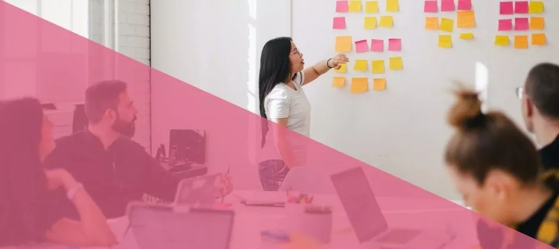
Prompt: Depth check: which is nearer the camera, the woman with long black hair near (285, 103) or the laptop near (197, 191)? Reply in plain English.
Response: From the camera's viewpoint, the closer of the woman with long black hair near (285, 103) and the laptop near (197, 191) is the laptop.

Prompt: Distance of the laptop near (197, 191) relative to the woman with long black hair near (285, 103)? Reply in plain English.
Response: A straight line from the woman with long black hair near (285, 103) to the laptop near (197, 191) would be 5.6 ft long.

